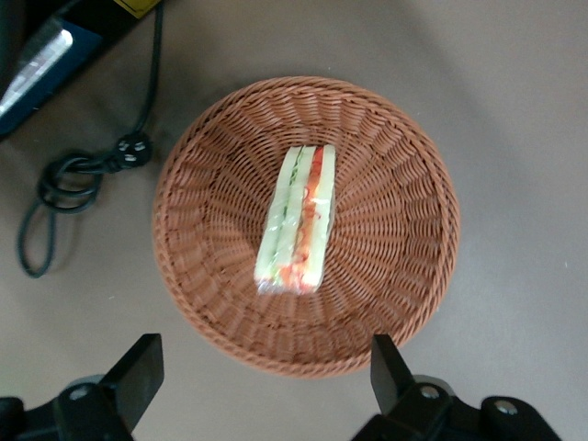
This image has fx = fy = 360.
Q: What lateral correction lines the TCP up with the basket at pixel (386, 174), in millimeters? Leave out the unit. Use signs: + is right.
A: 105
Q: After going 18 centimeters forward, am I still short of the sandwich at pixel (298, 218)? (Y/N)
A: N.
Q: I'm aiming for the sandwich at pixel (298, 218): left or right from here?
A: right
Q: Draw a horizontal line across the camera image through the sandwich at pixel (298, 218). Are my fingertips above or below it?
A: Below.
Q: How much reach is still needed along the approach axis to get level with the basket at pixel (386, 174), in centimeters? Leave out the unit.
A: 21.5
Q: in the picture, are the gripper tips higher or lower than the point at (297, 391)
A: Higher.
